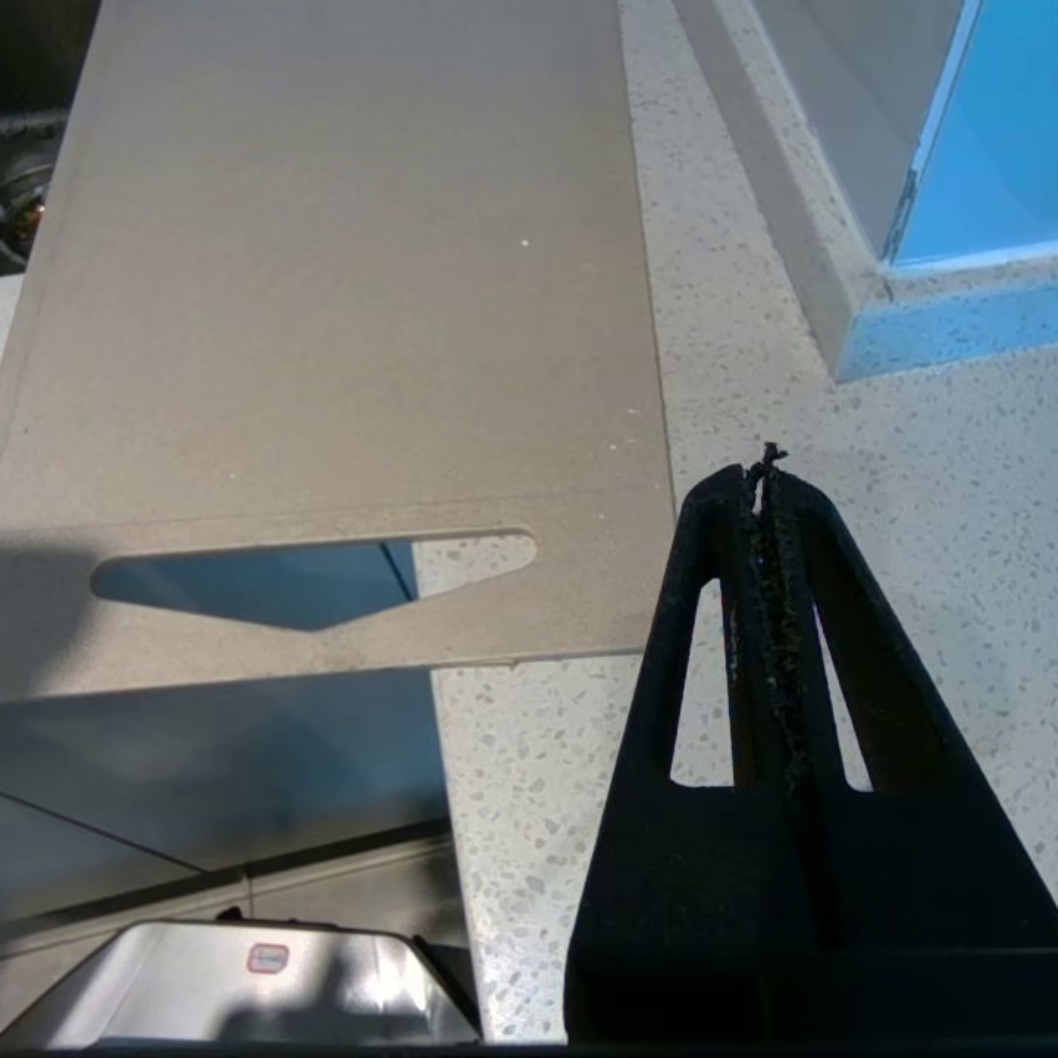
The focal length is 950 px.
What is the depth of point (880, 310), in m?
0.34
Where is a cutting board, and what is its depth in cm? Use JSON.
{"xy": [326, 338], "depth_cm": 35.8}
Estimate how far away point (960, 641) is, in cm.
31.6
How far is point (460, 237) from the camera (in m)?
0.39
